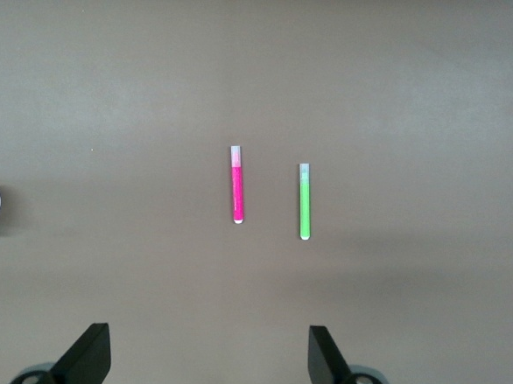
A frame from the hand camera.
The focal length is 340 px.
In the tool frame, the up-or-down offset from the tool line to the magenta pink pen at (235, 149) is 12 cm up.
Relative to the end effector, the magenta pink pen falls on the right.
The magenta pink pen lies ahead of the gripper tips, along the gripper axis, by 43 cm.
